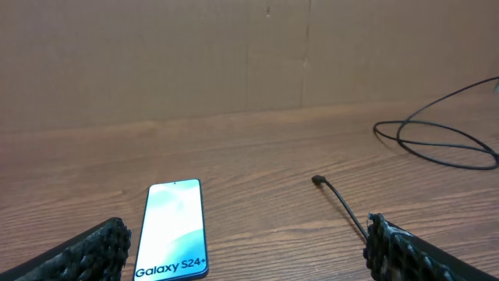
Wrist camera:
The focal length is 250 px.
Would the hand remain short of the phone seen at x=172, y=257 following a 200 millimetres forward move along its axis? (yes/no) No
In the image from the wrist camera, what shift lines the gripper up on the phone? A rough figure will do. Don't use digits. Left eighty-three millimetres / down one hundred fifty-nine millimetres
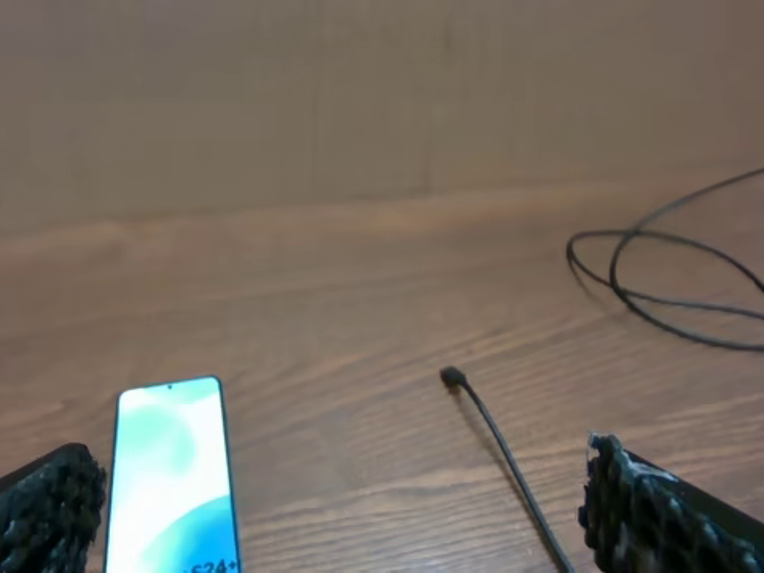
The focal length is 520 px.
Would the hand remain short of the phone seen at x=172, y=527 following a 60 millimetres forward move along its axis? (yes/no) Yes
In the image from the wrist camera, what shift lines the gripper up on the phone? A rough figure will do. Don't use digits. Left one hundred four millimetres / down one hundred ninety-two millimetres
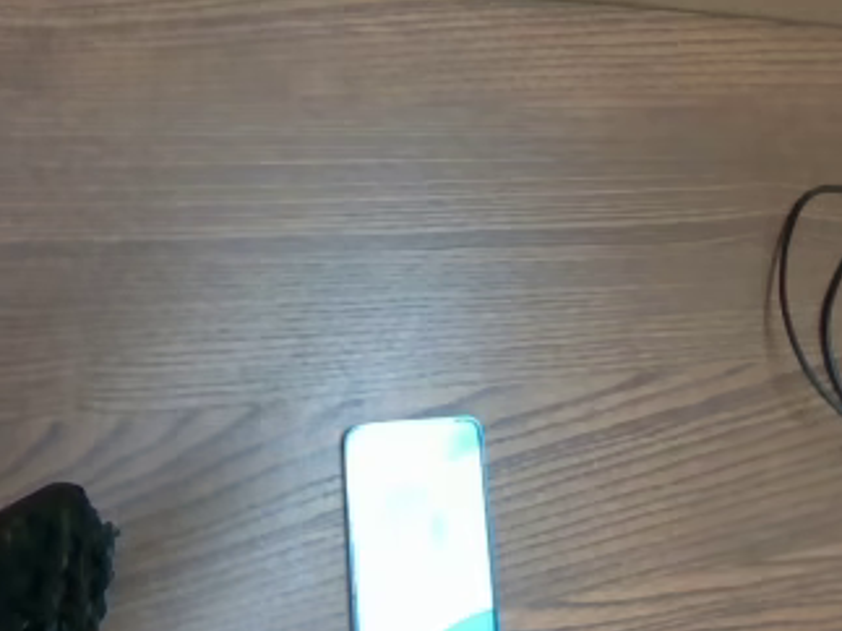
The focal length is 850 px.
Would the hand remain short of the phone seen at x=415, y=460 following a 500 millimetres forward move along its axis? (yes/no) No
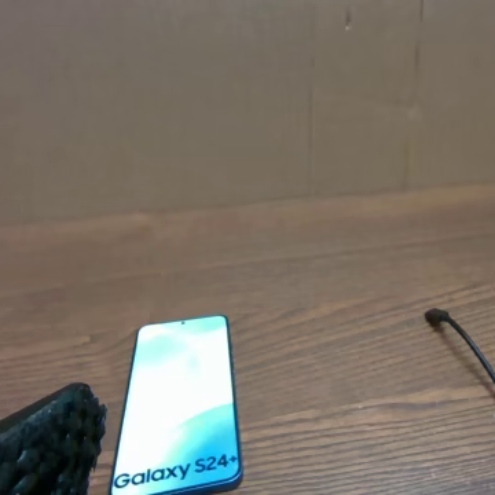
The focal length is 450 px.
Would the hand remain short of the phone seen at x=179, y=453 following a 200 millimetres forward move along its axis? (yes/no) No
